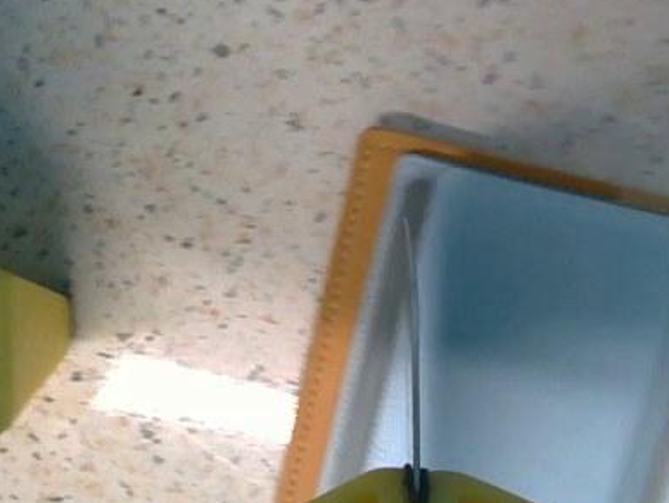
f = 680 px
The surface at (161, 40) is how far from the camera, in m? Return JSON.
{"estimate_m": 0.17}
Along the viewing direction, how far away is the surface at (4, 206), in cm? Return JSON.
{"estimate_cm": 18}
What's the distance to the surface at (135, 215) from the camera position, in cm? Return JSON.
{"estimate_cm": 17}
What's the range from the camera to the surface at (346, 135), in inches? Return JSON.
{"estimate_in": 6}
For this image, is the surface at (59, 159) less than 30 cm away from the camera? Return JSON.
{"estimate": true}
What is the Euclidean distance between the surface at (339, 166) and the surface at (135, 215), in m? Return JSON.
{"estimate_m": 0.05}
